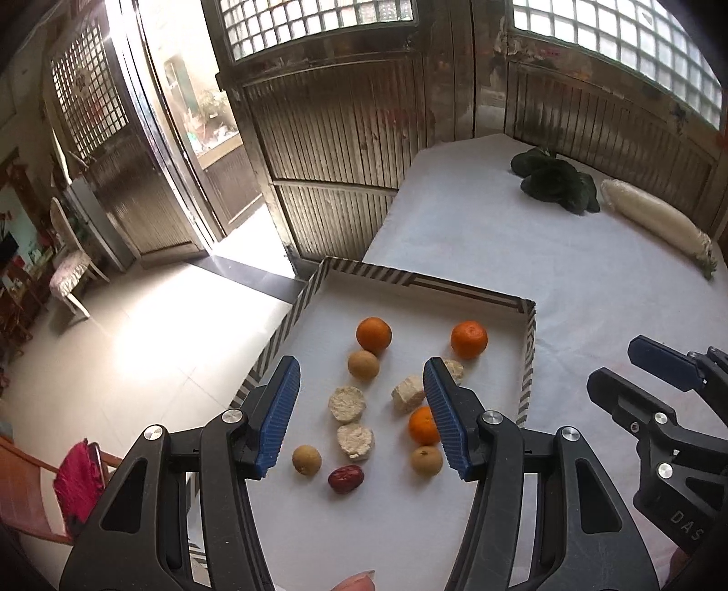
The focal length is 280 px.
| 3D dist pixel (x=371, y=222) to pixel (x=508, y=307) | 78.7 centimetres |
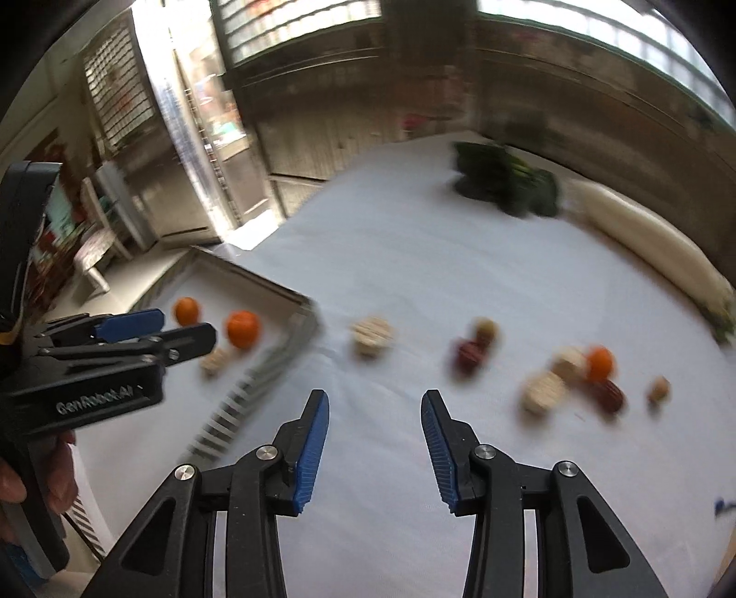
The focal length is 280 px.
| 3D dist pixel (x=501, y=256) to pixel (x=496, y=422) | 17.4 centimetres |
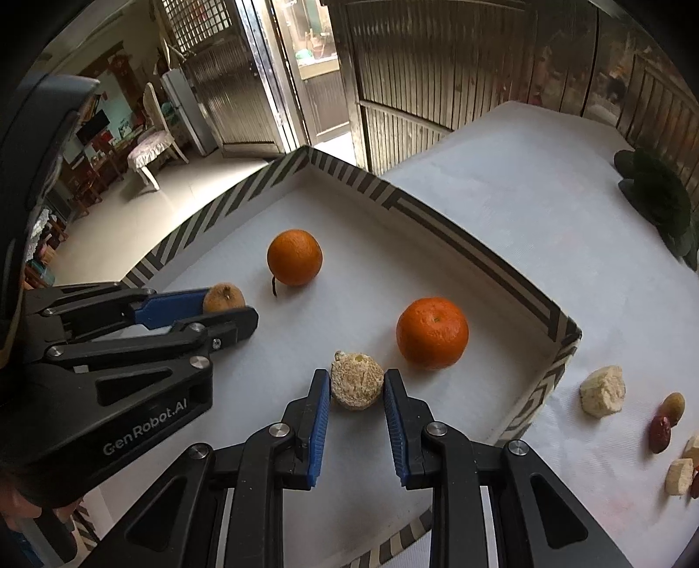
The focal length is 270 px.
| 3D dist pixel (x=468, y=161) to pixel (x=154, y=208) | 247.1 centimetres |
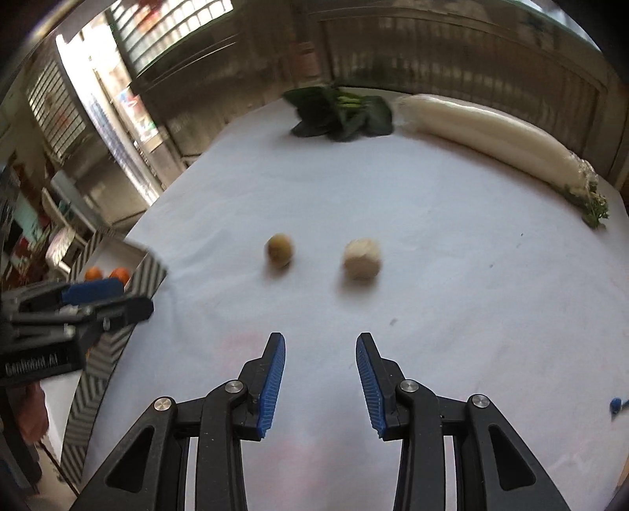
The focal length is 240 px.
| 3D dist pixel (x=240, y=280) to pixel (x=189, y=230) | 11.7 centimetres |
